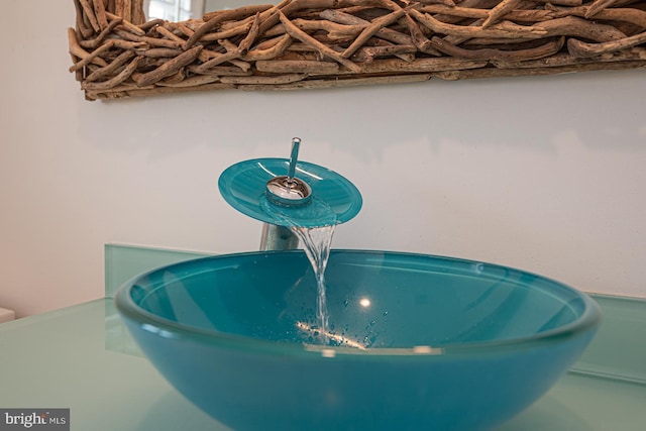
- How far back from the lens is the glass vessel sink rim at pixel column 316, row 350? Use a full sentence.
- Seen from the camera, the glass vessel sink rim at pixel column 316, row 350 lies at a depth of 0.636 metres.
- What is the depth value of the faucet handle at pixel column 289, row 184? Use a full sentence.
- The range from the camera to the faucet handle at pixel column 289, row 184 is 1.010 metres.
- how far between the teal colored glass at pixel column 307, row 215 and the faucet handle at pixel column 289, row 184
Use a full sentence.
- As the crow flies, the teal colored glass at pixel column 307, row 215 to the faucet handle at pixel column 289, row 184 is 0.048 metres.
